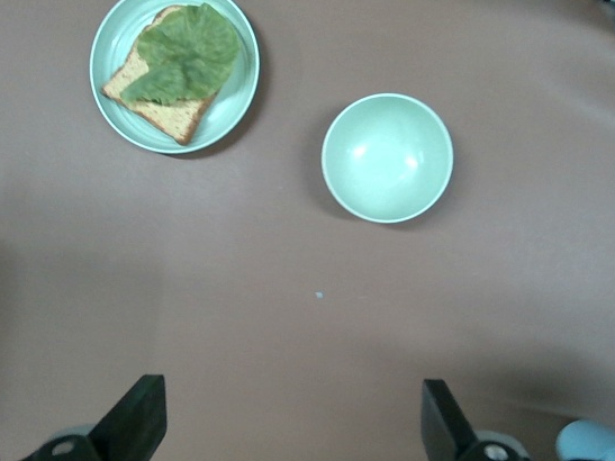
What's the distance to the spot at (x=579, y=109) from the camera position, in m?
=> It's roughly 0.485 meters from the lens.
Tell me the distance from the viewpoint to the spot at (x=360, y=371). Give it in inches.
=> Around 20.0 inches.
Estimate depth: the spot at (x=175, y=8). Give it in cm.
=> About 50.6 centimeters.
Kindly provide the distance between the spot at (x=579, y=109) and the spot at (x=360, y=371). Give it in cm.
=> Estimated: 39.3 centimeters.
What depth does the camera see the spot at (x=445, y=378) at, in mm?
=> I'd say 500 millimeters.
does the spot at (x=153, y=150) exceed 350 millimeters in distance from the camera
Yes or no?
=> yes
